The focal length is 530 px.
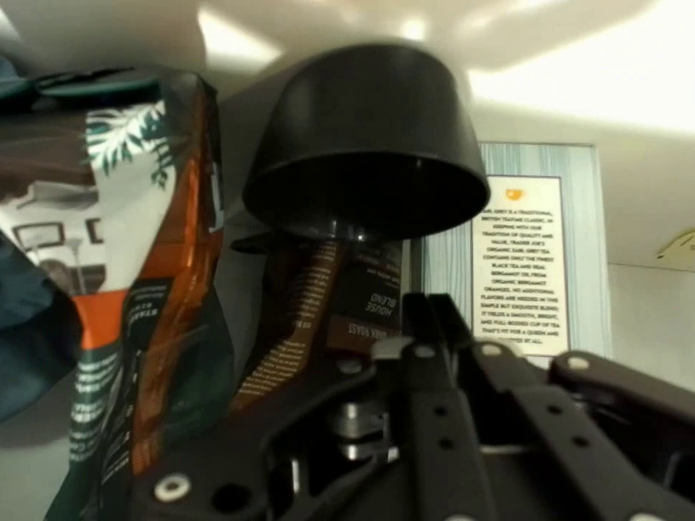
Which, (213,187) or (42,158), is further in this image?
(213,187)

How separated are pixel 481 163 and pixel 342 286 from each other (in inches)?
4.96

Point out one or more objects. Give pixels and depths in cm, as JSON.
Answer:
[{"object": "tea box", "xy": [520, 260], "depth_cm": 23.2}, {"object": "printed bag", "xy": [108, 218], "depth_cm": 12.6}, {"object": "black cup", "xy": [369, 100], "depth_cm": 16.7}]

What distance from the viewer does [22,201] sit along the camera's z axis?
0.12 meters

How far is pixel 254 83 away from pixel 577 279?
0.514 ft

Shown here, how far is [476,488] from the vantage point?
0.249 feet

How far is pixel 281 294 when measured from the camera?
0.29 m

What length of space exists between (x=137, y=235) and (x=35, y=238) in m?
0.02

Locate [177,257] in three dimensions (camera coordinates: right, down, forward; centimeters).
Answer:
(-5.5, -0.1, 17.1)

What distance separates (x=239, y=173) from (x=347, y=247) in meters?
0.07

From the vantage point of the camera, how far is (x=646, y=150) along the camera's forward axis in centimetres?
24.8

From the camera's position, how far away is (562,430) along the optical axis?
9.2 cm

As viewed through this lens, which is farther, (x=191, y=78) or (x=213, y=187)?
(x=213, y=187)

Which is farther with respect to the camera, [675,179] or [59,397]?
[59,397]

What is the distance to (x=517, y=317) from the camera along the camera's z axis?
8.88 inches

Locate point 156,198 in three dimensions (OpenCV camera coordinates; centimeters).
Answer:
(-4.8, -1.6, 13.3)

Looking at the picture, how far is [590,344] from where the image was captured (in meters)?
0.22

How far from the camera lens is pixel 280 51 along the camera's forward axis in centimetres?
18.7
